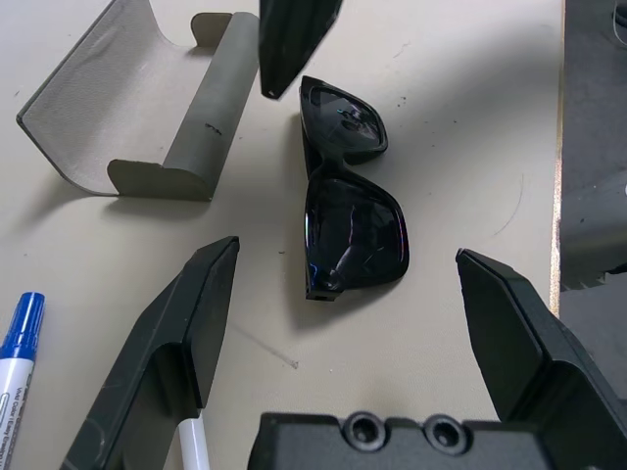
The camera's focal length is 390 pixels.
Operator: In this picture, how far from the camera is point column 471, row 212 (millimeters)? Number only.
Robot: 201
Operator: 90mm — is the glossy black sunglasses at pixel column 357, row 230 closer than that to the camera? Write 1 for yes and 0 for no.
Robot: 0
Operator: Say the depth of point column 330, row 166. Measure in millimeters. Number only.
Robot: 194
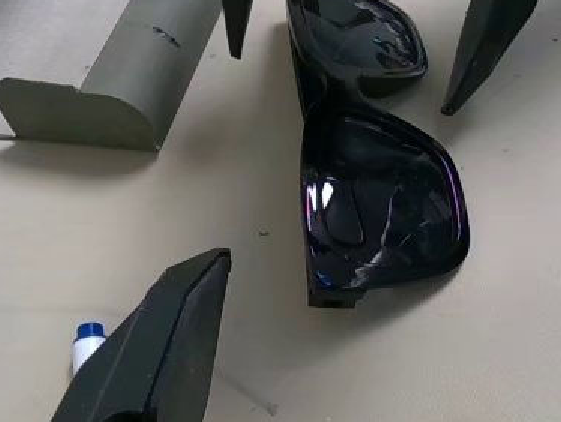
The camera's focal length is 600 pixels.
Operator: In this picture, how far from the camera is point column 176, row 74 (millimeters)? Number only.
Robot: 219
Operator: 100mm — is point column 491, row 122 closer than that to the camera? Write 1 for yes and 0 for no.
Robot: 0
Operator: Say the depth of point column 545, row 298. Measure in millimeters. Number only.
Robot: 164
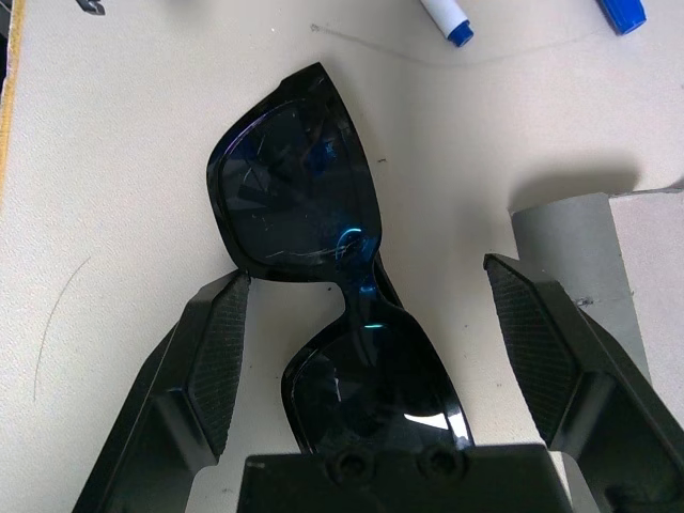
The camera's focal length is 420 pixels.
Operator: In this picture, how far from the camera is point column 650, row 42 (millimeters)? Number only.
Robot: 170
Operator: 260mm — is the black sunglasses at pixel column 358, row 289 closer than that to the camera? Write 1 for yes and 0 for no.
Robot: 1
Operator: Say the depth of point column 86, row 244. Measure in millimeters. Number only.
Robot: 138
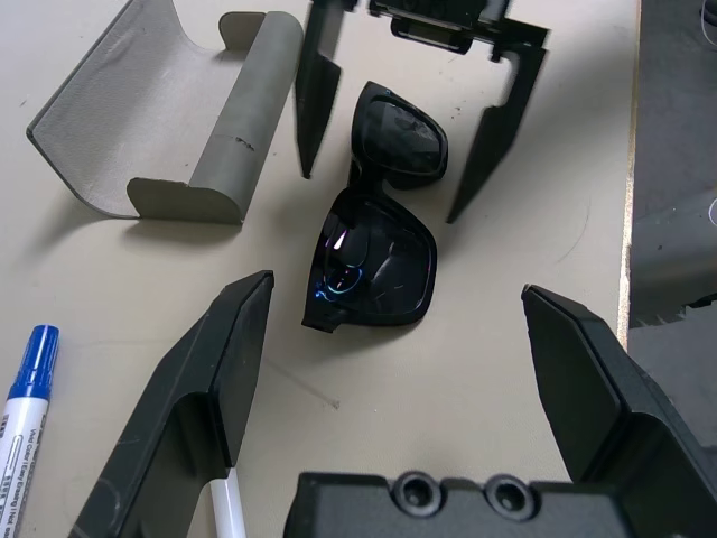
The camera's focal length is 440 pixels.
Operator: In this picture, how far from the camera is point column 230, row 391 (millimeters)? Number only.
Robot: 87
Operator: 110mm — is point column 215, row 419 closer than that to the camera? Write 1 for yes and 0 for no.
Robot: 1
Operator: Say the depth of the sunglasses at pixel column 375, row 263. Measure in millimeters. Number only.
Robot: 185
